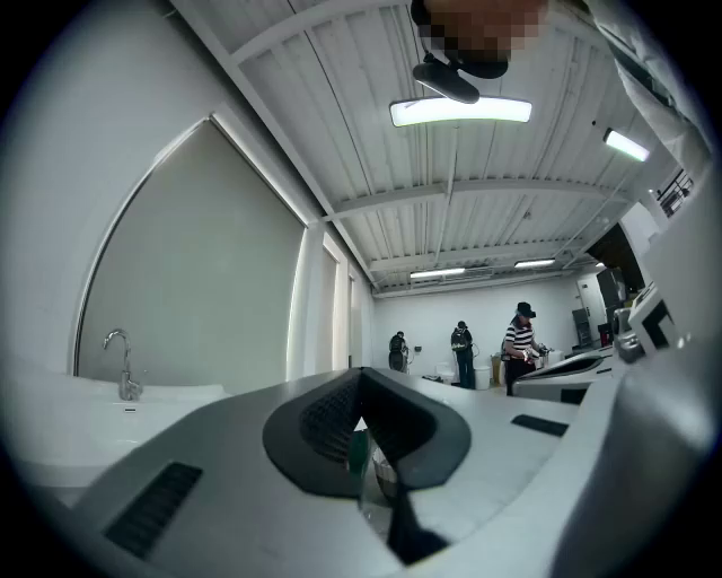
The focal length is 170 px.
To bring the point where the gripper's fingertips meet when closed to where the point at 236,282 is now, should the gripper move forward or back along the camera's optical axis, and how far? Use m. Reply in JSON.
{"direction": "forward", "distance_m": 0.969}

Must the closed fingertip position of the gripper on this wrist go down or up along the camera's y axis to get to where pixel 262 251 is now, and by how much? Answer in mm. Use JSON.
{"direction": "up", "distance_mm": 374}

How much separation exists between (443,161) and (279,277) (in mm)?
2139

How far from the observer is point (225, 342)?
3.038ft

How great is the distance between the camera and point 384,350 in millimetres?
4050

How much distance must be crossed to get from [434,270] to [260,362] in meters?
3.289

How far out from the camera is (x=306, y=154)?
4.788ft

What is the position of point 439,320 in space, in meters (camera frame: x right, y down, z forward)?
(1.953, 0.799, 3.941)

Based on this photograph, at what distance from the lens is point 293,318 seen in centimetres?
163.3

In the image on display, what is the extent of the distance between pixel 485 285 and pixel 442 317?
1.354 m

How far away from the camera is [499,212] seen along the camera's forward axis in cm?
207.9

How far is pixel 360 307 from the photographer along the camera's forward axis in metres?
3.369

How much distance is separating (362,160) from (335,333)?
2320mm

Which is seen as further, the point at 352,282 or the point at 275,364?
the point at 352,282

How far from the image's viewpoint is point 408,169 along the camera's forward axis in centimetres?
166.0

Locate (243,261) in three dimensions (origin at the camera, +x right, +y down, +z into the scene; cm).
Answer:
(-90.1, -20.4, 115.0)

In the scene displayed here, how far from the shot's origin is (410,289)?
4.267m

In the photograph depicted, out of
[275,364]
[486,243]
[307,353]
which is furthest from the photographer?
[486,243]

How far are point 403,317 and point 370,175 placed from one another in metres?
3.363

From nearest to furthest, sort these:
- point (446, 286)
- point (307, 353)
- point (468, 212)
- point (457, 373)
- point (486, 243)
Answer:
1. point (307, 353)
2. point (468, 212)
3. point (486, 243)
4. point (457, 373)
5. point (446, 286)

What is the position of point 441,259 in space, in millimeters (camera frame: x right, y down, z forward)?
(1600, -566, 3135)

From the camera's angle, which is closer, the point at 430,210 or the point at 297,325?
the point at 297,325

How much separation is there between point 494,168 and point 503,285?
3320 millimetres

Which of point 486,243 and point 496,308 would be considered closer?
point 486,243

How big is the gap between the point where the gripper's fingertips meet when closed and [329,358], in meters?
2.411

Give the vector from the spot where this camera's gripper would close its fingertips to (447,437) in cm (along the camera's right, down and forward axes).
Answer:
(2.5, 0.3, -6.2)

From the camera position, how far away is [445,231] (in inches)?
102.82
